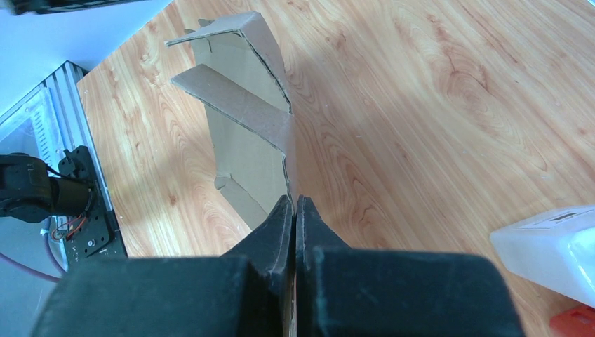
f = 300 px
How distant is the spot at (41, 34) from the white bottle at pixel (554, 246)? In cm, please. It comes to 80 cm.
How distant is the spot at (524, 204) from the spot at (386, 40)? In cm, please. It comes to 26 cm.
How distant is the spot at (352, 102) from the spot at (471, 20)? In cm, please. It comes to 18 cm.
